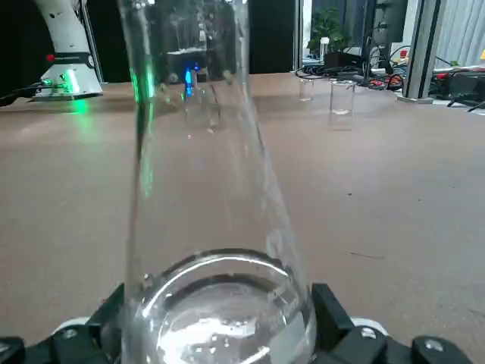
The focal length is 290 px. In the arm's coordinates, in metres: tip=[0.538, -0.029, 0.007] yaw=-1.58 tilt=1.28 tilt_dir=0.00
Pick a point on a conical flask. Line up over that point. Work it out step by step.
Conical flask: pixel (216, 288)
Spot straight below the gripper: (227, 286)
Offset right in the image ≈ -0.004 m
Offset up in the image ≈ -0.012 m
Image right, in the arm's axes = (cos(yaw), sin(yaw)) = (cos(-1.58), sin(-1.58)) = (-0.009, -1.000)
Image up, in the arm's axes = (-sin(yaw), cos(yaw)) = (1.000, -0.009)
Move = offset right × image right + offset up × image up = -0.004 × (-0.009, -1.000) + (-0.012) × (1.000, -0.009) = (-0.012, 0.004) m
Target = tip + move = (0.538, -0.029) + (-0.012, 0.004) = (0.526, -0.025) m
Length of the move = √((-0.012)² + 0.004²) = 0.013 m
Lined up before the move (within 0.02 m)? 0.013 < 0.02, so yes
